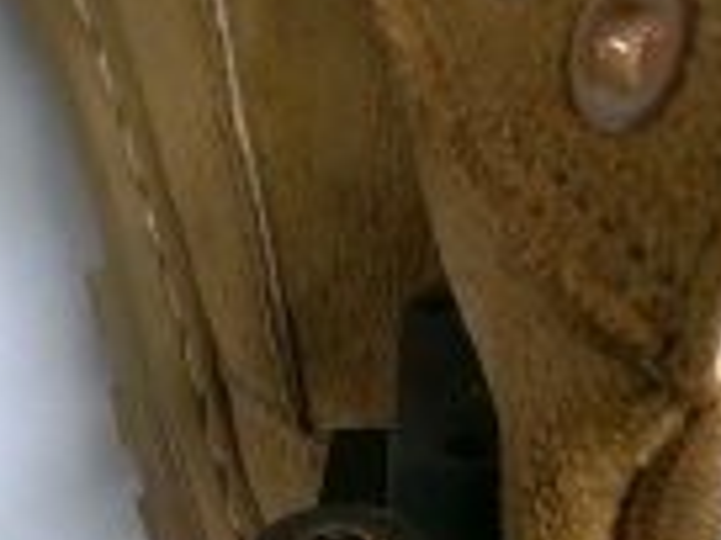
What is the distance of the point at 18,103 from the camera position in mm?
210

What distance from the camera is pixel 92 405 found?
225 mm

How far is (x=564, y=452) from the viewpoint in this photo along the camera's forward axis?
0.243 feet

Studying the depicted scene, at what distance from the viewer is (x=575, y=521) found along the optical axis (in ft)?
0.244

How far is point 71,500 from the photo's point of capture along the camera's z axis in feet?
0.738

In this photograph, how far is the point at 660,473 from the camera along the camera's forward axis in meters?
0.074

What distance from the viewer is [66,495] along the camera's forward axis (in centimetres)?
22.4
